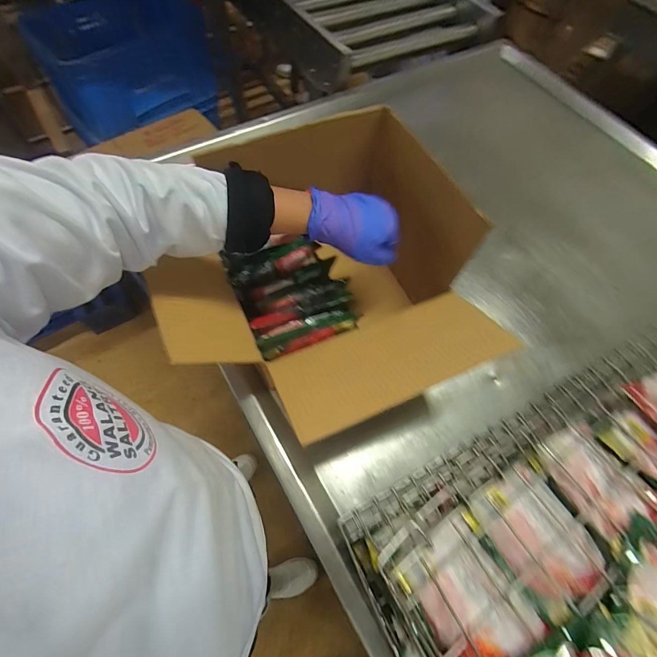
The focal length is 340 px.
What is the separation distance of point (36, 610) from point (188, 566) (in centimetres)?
9.4

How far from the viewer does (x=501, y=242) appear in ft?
2.296

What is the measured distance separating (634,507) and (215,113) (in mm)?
1639

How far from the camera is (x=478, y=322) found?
17.60 inches

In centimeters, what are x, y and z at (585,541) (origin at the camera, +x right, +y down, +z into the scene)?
(28.0, 23.4, 38.9)

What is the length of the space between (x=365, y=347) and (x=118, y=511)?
32.2cm

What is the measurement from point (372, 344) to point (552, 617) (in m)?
0.330

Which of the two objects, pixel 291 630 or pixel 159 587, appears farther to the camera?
pixel 291 630

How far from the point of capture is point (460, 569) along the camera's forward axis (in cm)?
36.8

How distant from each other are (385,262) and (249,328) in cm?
20.4

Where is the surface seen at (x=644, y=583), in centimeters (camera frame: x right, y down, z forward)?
(30.3, 24.6, 34.5)

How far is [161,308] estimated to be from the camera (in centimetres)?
36.5

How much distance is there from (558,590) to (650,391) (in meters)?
0.269

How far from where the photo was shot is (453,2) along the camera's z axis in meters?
1.156

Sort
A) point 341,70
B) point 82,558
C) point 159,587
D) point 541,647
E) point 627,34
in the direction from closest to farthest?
point 82,558
point 159,587
point 541,647
point 341,70
point 627,34

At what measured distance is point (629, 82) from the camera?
1.519 meters

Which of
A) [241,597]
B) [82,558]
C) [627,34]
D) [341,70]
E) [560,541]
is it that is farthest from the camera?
[627,34]

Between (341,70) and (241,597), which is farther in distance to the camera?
(341,70)

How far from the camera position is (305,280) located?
0.516 metres

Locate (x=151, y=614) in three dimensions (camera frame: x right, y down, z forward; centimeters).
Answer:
(-9.5, 15.3, 17.5)

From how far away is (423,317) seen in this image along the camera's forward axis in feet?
1.530

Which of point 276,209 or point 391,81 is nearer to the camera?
point 276,209

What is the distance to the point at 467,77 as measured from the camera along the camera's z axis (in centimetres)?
105.7
